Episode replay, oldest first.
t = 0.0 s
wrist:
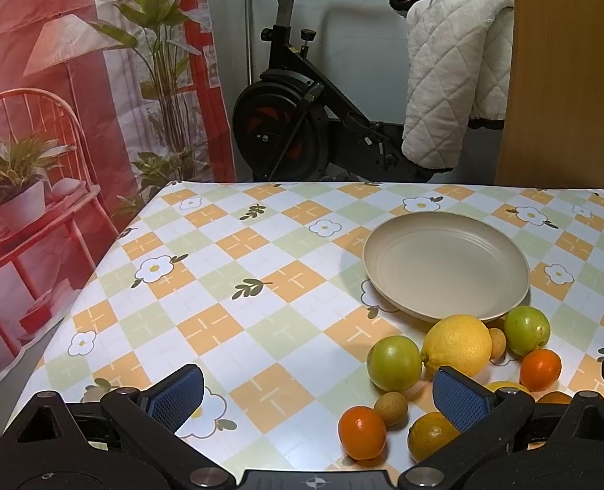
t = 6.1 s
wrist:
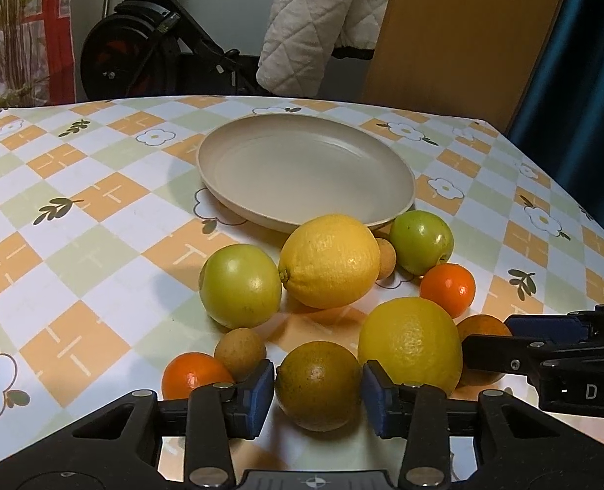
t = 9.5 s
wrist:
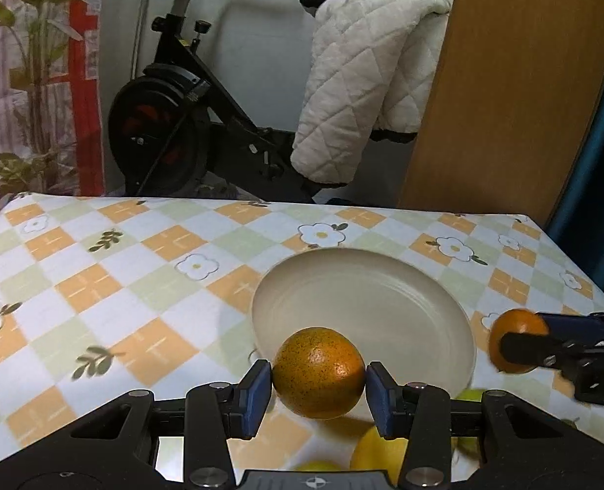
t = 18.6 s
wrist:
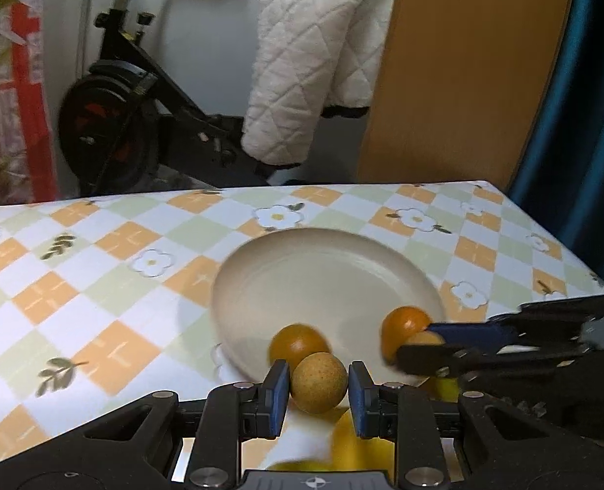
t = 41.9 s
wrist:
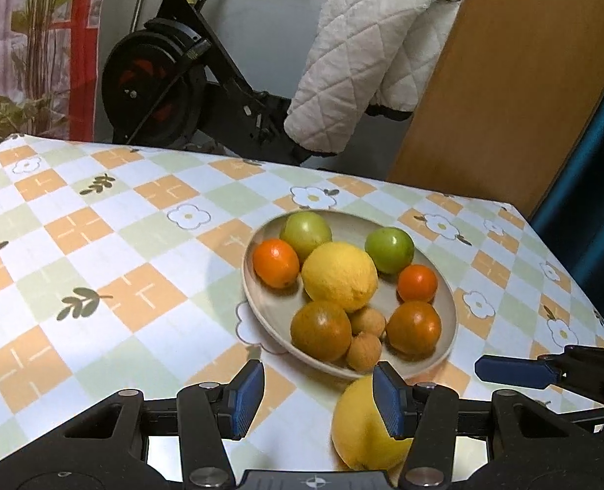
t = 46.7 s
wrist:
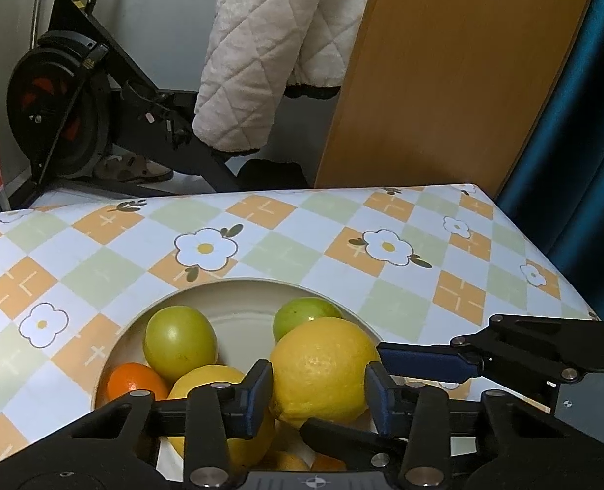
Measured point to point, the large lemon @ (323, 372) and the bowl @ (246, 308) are 12.6 cm apart.
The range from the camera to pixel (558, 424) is 6.5 cm.
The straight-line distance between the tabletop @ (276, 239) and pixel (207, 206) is 8.4 cm.
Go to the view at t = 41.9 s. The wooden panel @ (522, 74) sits 53.0 cm from the camera.
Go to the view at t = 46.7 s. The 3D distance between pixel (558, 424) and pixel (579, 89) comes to 58.9 cm.
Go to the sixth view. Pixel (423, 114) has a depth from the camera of 53.0 cm.
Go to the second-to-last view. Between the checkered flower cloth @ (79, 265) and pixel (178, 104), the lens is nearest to the checkered flower cloth @ (79, 265).
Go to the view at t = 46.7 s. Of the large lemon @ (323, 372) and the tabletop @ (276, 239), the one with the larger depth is the tabletop.
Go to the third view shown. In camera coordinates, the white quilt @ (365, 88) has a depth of 74.5 cm.
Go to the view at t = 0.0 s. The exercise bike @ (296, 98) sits 127.4 cm from the camera.
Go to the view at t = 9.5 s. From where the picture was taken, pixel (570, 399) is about 26.8 cm away.
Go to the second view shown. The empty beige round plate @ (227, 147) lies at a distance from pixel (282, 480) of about 32.6 cm.
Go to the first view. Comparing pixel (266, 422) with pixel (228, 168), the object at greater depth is pixel (228, 168).
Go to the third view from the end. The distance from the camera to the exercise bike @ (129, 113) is 102.7 cm.
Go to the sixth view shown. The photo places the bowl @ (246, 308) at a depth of 26.3 cm.
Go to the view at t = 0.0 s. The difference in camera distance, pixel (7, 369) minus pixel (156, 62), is -19.4 cm.
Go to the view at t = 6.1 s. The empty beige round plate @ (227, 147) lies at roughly 34.4 cm from the camera.
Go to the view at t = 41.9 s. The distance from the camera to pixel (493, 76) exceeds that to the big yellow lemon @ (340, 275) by 28.8 cm.
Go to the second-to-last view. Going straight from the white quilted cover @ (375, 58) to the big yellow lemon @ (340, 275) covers 64.2 cm.
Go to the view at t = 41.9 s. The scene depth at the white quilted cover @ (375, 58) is 72.2 cm.
